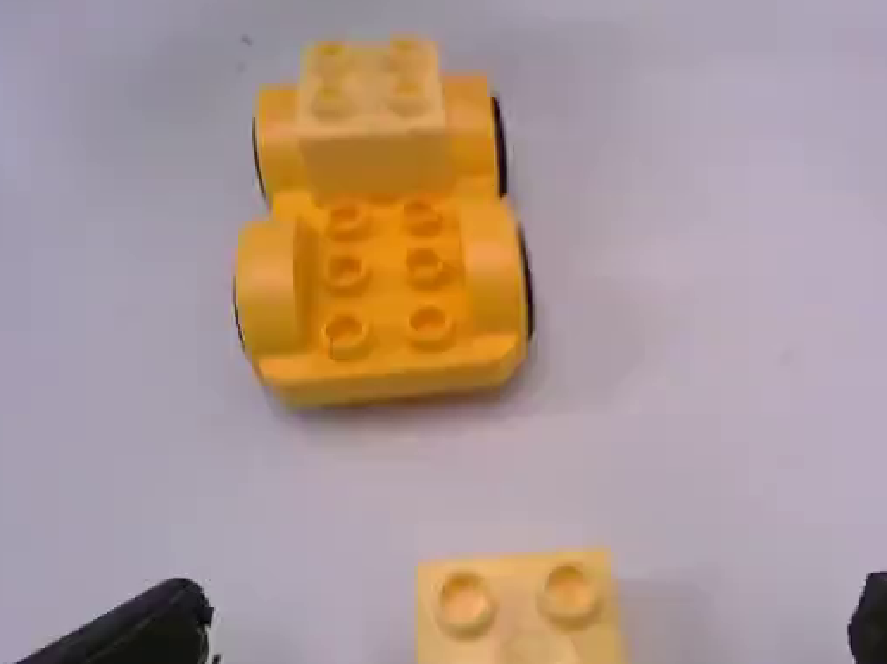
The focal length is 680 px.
(1) How far in the gripper's pointing direction does the paler yellow plastic brick at (373, 152) lie beyond the fingertips in centimeters? Use a full sentence.
Solution: The fingertips would draw even with the paler yellow plastic brick at (373, 152) after a forward move of 9 centimeters.
(2) Verify: TCP axis passes within 2.8 centimeters of the small pale-yellow four-studded plastic block at (525, 651).
Solution: Yes.
(3) Relative to my gripper, is the paler yellow plastic brick at (373, 152) on the left or the right? Use a full sentence.
Solution: Relative to my fingers, the paler yellow plastic brick at (373, 152) is on my left.
